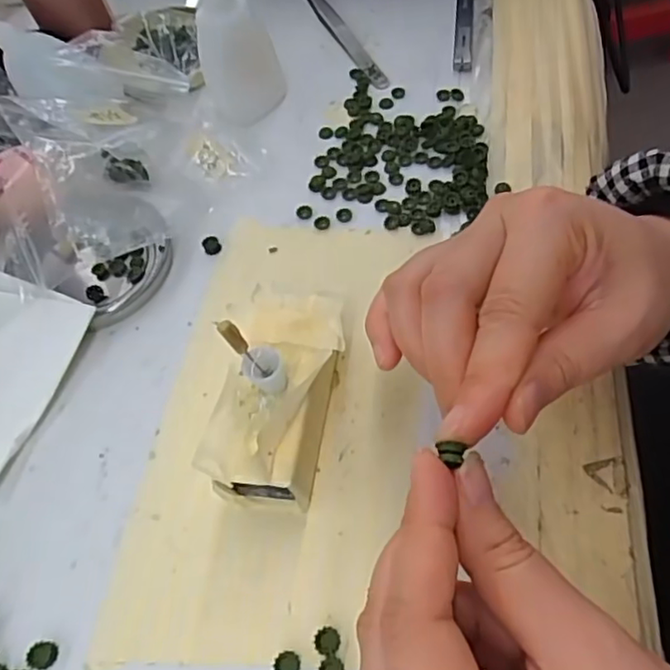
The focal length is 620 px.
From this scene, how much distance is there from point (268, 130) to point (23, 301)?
0.507ft

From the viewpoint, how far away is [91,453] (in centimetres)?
28.0

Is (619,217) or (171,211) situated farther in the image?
(171,211)

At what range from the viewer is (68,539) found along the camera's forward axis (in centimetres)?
26.4

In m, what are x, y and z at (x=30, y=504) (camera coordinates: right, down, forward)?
(-0.122, 0.067, 0.274)

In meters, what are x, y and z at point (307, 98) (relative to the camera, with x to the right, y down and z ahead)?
(-0.016, -0.144, 0.371)

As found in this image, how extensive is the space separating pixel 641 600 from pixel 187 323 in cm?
22.4

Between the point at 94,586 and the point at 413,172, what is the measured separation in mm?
238

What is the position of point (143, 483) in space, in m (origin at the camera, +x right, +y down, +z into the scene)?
(-0.077, 0.060, 0.270)

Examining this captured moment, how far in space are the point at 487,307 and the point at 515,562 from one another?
72mm

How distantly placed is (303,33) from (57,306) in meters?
0.245

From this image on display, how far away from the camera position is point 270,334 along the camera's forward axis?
25.6 cm

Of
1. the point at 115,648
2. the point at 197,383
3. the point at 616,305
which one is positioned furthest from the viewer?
the point at 197,383

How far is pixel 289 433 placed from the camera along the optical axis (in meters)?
0.234

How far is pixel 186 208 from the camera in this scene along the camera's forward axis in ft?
1.087

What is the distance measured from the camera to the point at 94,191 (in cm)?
33.9

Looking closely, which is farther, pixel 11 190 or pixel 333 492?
pixel 11 190

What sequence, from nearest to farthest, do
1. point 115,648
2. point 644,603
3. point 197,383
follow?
point 644,603 → point 115,648 → point 197,383

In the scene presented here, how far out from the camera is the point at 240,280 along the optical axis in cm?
31.3

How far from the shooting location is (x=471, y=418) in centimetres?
17.0

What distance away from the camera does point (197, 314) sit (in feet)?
1.006

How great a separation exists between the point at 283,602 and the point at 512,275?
5.82 inches

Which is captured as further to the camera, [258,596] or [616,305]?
[258,596]
